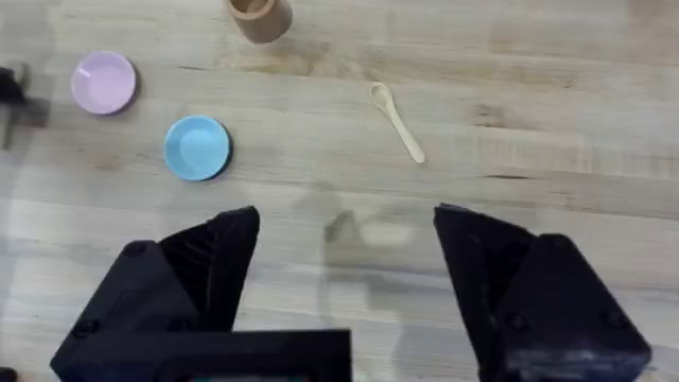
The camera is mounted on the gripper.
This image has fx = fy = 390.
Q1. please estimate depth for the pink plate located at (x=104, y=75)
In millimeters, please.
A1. 480mm.

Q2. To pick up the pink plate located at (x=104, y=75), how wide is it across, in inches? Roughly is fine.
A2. 3in.

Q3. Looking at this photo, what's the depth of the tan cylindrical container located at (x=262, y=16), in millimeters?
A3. 427mm.

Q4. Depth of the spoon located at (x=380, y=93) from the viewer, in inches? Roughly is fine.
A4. 18in.

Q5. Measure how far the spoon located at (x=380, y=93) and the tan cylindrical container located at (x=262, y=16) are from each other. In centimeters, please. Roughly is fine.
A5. 16cm.

